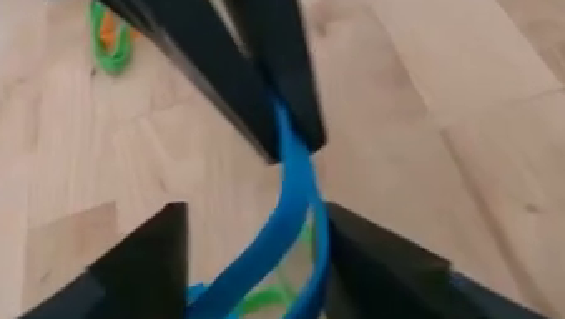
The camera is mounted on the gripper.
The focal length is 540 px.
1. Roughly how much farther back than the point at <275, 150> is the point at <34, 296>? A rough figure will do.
Around 120 mm, I think.
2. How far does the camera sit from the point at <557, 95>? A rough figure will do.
Roughly 211 mm.
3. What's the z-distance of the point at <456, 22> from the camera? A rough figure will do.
Roughly 243 mm.
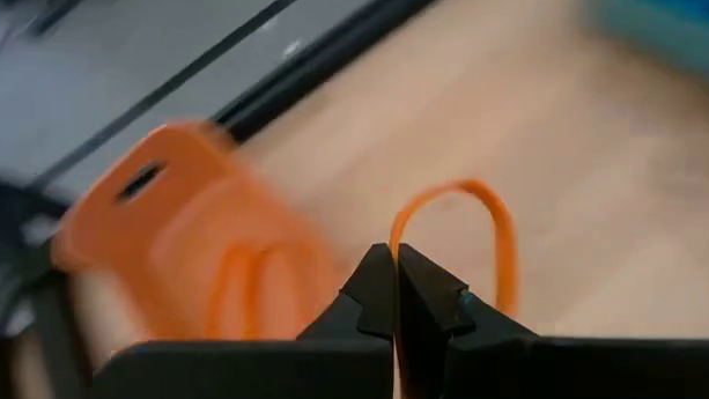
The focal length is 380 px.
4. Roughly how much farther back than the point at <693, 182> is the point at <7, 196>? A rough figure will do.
Around 66 mm, I think.
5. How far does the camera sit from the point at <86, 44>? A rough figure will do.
Roughly 1736 mm.
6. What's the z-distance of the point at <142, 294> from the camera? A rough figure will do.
Roughly 220 mm.
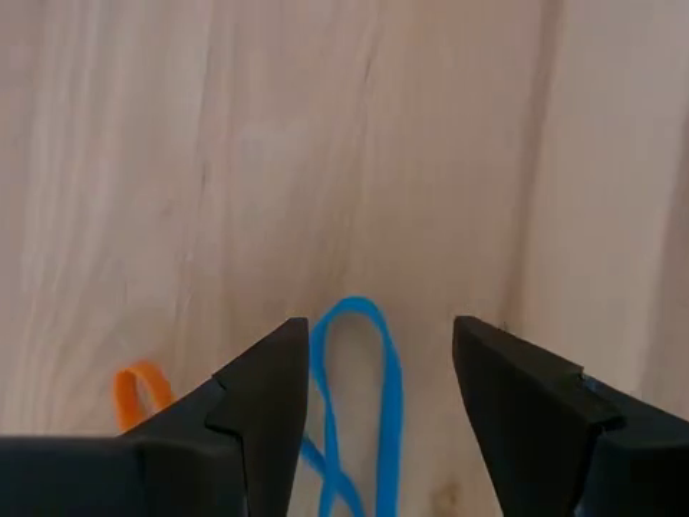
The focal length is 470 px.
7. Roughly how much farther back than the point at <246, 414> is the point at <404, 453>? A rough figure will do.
Around 75 mm, I think.
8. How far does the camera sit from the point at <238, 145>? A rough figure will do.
Roughly 130 mm.
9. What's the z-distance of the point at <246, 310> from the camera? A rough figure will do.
Roughly 132 mm.
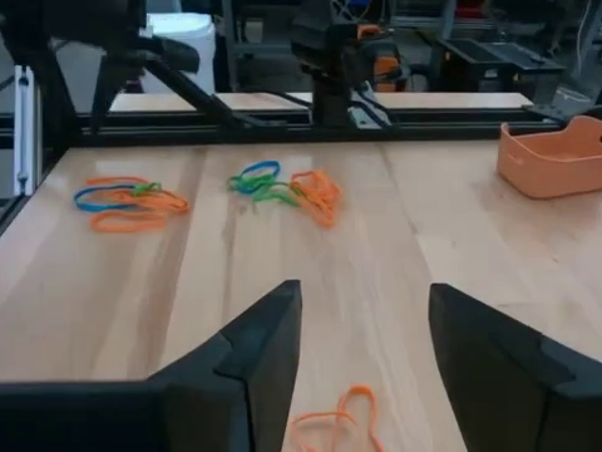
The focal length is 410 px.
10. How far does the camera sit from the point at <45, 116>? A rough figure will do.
Roughly 516 mm.
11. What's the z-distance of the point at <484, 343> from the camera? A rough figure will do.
Roughly 73 mm.
